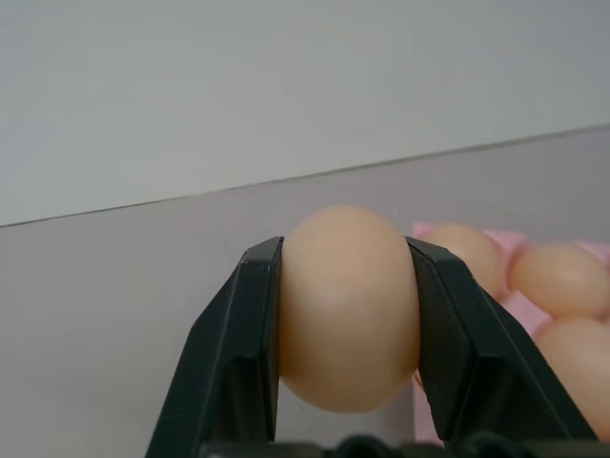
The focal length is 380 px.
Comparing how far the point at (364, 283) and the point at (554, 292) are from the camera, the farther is the point at (554, 292).
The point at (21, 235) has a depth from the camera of twenty-one centimetres.
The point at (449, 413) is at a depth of seven centimetres.
